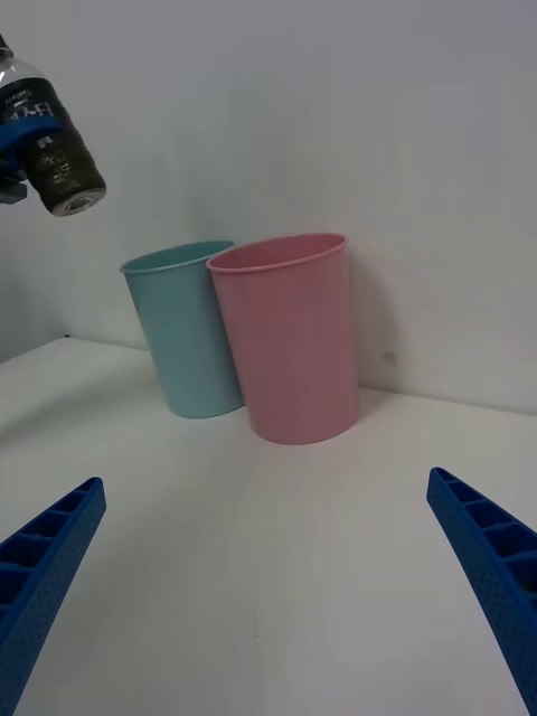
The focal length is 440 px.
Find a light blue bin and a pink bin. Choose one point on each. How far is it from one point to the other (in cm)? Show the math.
Light blue bin: at (186, 329), depth ≈ 56.9 cm
Pink bin: at (293, 336), depth ≈ 46.9 cm
Offset across the image ≈ 13.2 cm
Depth offset = 56.9 - 46.9 = 10.0 cm
Distance = sqrt(offset across the image^2 + depth offset^2) = sqrt(13.2^2 + 10.0^2) = 16.6 cm
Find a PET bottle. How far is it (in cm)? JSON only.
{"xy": [52, 144], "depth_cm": 35.9}
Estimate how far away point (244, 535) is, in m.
0.419
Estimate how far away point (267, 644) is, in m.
0.319
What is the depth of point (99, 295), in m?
0.966
